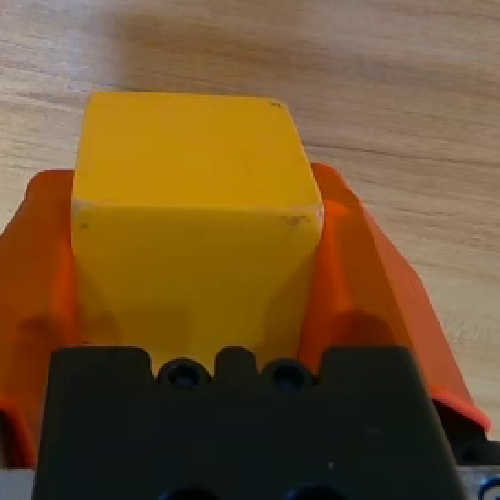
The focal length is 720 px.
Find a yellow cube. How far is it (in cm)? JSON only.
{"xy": [196, 198], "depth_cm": 11.4}
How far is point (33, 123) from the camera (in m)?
0.194
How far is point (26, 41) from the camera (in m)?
0.184
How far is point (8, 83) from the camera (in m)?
0.189
